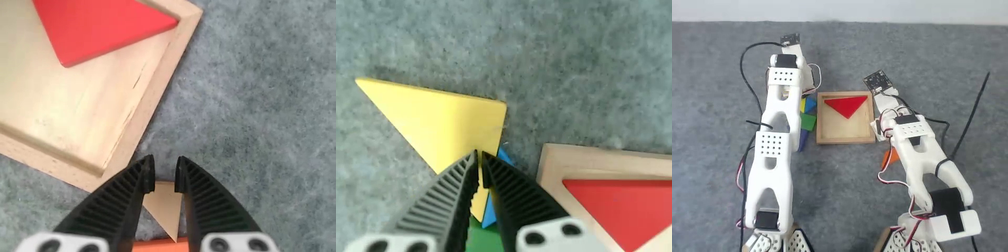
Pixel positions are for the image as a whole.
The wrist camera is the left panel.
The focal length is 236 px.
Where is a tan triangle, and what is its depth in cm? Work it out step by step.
Location: (164, 201)
Endpoints: (146, 208), (179, 213)
Apparent size = sqrt((179 - 146)**2 + (213 - 208)**2) = 33 px
Real size ~ 2.0 cm
Distance from the camera = focal length * real size / apparent size = 236 * 2.0 / 33 = 14.3 cm
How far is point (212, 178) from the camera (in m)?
0.11
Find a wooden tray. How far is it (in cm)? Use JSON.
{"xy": [79, 116], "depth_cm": 13.9}
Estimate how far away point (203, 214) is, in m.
0.09
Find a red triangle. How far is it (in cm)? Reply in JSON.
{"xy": [95, 27], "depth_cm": 13.1}
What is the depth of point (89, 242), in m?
0.07
